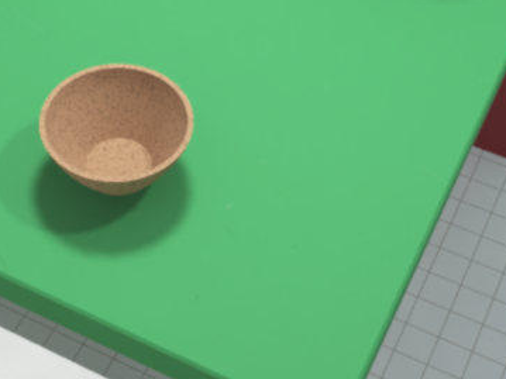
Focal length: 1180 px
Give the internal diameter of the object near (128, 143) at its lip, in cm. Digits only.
8.9
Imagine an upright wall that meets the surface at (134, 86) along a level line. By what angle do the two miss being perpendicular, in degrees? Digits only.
66
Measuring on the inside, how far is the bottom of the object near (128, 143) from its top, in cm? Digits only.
4.4
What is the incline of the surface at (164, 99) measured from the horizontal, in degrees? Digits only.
67
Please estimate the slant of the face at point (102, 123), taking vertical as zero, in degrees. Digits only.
32
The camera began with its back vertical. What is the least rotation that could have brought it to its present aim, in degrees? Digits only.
53
